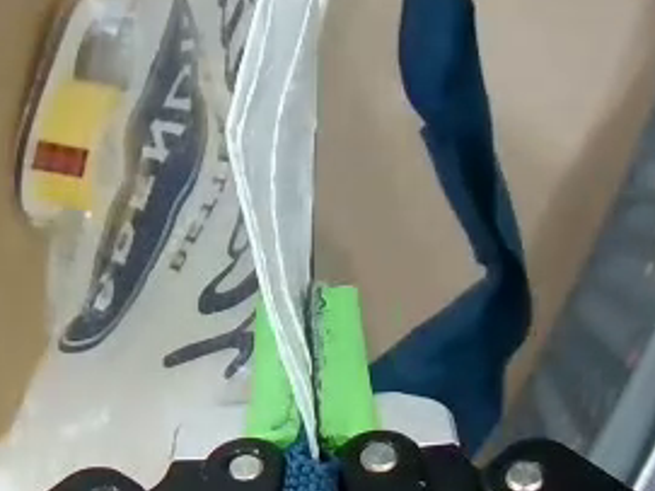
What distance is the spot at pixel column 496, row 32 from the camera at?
0.342 m
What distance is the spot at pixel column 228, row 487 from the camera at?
0.105 m
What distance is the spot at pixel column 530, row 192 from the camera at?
0.353 m
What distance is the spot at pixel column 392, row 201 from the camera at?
0.338 m
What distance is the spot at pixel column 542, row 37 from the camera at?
0.345 m
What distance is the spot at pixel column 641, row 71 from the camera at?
0.354 m
